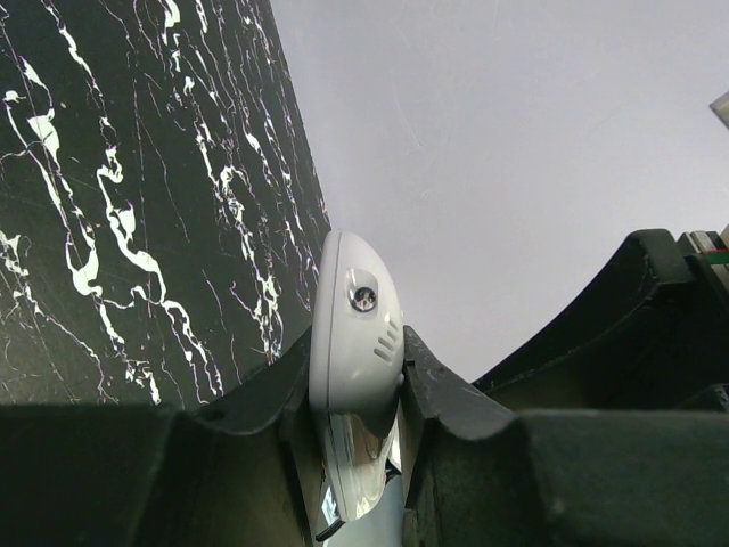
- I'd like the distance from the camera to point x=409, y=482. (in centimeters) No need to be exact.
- 10 cm.
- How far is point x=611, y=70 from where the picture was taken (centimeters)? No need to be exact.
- 58 cm.
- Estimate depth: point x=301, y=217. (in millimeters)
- 551 mm.
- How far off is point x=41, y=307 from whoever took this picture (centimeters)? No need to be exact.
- 21 cm.
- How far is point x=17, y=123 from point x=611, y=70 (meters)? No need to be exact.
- 0.65 m.
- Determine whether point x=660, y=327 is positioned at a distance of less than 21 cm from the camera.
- Yes.
